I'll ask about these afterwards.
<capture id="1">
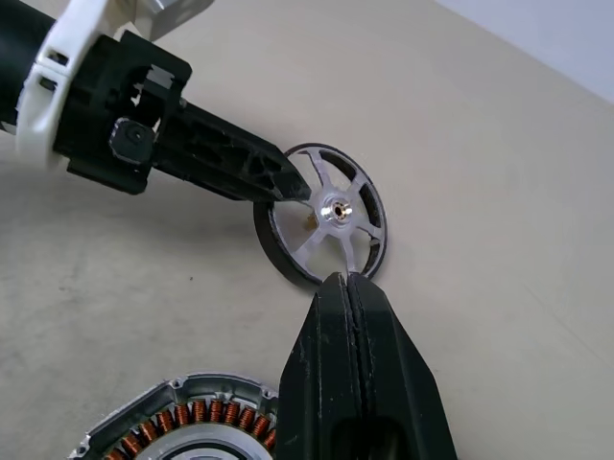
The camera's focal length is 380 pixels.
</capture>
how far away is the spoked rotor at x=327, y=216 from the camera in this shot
19.6 centimetres
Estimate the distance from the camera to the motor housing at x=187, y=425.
12.2 centimetres
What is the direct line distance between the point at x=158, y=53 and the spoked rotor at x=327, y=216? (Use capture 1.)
10.6 centimetres
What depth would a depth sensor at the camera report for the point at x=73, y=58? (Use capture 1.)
11.8 centimetres
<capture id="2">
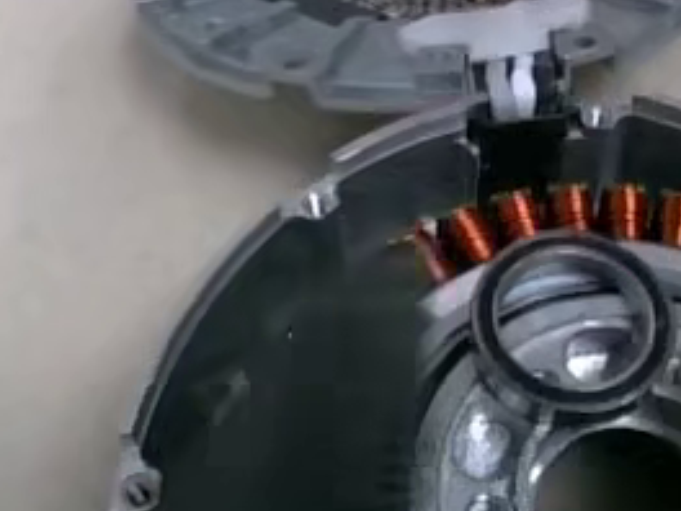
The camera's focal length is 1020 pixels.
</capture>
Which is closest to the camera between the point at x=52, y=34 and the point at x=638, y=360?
The point at x=638, y=360
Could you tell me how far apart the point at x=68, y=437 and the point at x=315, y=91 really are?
5.0 centimetres
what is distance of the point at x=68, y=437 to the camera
12.7 centimetres
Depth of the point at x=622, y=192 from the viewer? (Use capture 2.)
11.7 centimetres
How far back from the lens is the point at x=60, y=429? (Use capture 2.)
12.7 centimetres
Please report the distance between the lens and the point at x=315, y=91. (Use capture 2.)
12.4 centimetres
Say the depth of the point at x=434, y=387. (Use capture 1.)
6.4 centimetres
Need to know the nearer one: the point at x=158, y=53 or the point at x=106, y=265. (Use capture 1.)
The point at x=158, y=53
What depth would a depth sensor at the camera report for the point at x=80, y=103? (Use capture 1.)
12.6 centimetres
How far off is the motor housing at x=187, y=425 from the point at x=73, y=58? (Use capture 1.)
12.4 centimetres
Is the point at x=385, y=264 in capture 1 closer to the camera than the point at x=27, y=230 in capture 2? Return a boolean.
False
